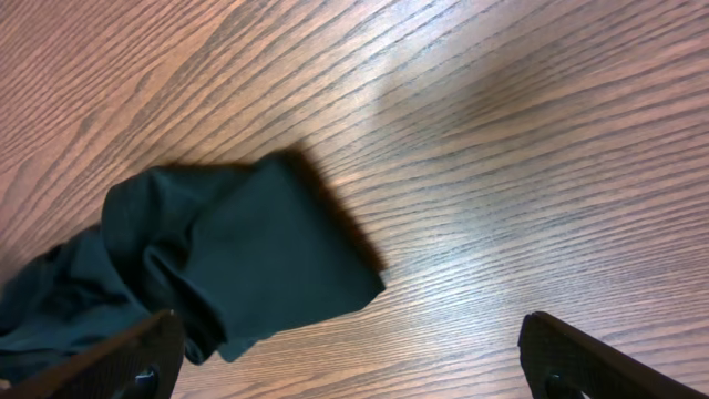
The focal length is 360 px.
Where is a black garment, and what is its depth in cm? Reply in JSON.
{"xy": [219, 245], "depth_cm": 26.3}
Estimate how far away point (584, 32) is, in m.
0.17
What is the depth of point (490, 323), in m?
0.26
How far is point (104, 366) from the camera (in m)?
0.07
